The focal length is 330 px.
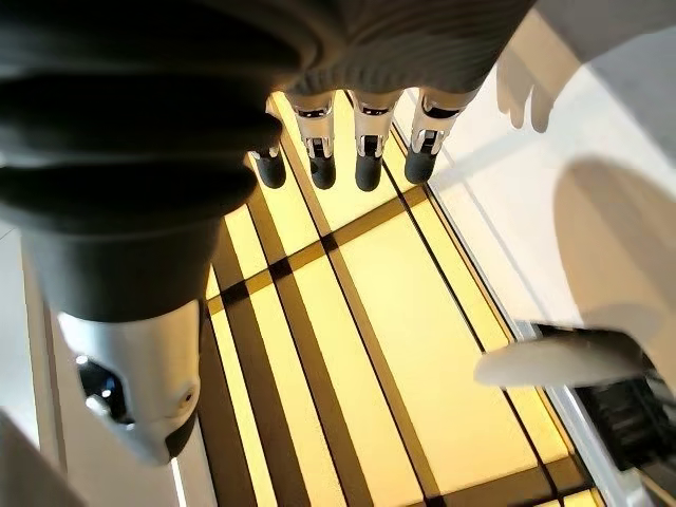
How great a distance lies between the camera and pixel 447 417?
76.3 centimetres

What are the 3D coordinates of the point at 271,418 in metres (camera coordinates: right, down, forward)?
(-0.139, 0.392, 0.887)

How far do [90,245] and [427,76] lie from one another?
3.14 inches

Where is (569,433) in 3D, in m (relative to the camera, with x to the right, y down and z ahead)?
(0.442, 0.294, 0.606)

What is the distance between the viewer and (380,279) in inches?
33.92

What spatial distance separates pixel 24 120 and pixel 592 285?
9.20 inches

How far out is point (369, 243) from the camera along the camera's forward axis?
0.88 meters

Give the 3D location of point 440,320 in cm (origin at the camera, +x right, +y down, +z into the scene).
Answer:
(27.8, 11.9, 80.0)

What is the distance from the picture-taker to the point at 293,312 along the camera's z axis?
91.8cm

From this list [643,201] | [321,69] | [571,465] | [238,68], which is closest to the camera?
[238,68]

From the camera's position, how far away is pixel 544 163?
163mm

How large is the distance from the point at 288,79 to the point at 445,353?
0.81 m

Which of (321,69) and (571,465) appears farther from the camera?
(571,465)

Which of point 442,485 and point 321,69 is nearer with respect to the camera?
point 321,69

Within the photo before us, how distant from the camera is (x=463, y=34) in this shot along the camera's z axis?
0.07 meters

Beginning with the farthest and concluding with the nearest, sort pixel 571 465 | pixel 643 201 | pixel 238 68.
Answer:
pixel 571 465 → pixel 643 201 → pixel 238 68

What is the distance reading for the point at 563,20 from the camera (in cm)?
10.9

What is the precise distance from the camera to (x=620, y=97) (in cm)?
10.1

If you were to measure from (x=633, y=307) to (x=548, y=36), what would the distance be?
0.13m

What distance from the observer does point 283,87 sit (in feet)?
0.21

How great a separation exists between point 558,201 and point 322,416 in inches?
31.76

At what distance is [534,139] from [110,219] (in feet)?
0.60
